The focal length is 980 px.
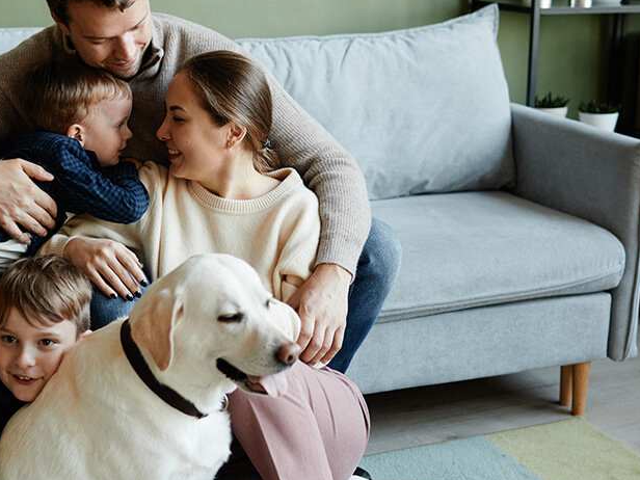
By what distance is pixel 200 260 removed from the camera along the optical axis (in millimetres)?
1238

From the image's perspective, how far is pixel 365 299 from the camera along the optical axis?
1873 millimetres

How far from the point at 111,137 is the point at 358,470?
789 millimetres

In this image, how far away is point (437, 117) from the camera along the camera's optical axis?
8.54 feet

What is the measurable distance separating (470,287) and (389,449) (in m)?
0.39

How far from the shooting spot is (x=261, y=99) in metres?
1.72

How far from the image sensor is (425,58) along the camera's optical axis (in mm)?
2614

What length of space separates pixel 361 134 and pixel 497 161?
0.40m

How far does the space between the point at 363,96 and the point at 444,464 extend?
3.19ft

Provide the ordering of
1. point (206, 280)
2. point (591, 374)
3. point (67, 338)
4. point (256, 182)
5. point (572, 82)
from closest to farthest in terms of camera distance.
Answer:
point (206, 280) → point (67, 338) → point (256, 182) → point (591, 374) → point (572, 82)

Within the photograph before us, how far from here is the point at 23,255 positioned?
1.74 metres

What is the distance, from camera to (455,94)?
103 inches

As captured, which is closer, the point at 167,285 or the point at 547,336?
the point at 167,285

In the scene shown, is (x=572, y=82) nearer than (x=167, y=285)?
No

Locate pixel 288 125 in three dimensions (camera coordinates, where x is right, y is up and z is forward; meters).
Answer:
(-0.06, 0.23, 1.93)

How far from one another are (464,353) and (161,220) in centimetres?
80

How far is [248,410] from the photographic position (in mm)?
1491

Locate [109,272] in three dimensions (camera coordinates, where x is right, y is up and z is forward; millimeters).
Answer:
(-352, -55, 1619)

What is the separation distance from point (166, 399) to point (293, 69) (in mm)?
1363

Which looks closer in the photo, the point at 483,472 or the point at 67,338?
the point at 67,338

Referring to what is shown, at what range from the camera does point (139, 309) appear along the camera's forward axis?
1242 mm

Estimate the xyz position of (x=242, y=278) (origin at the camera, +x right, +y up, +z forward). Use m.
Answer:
(-0.10, -0.05, 1.24)

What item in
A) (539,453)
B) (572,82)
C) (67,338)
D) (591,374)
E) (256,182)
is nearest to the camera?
(67,338)
